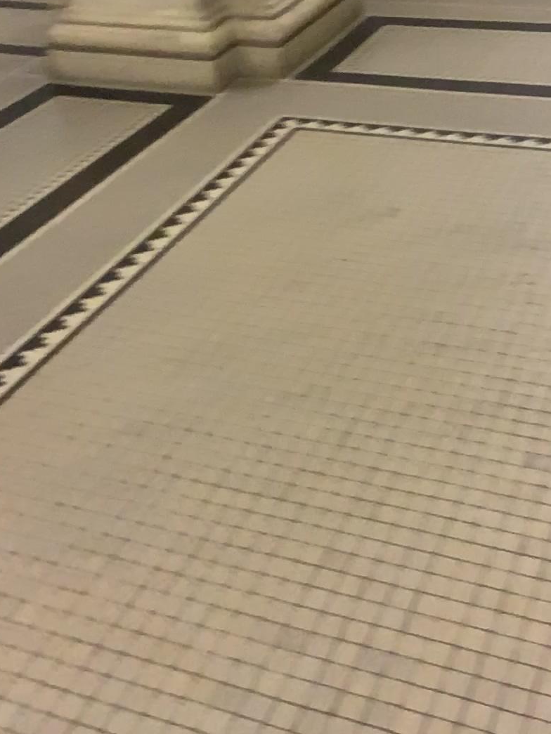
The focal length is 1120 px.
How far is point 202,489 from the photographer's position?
2103mm

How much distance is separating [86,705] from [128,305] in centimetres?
118

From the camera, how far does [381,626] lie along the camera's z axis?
1790mm

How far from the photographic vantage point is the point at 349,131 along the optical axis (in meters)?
3.50

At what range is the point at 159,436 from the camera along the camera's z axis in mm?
2249

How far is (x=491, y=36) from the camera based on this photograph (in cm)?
411

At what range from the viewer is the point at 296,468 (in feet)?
7.00

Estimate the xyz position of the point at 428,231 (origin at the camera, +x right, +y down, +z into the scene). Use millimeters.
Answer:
(398, -352, 2893)

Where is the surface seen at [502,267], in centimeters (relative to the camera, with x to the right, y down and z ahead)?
(55, -24, 269)

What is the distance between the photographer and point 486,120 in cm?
347

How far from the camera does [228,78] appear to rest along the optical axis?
13.0 feet

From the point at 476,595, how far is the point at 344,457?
418 millimetres

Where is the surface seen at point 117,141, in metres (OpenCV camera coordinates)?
(-0.51, -0.73, 3.60)

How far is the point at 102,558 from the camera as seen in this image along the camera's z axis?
6.48ft
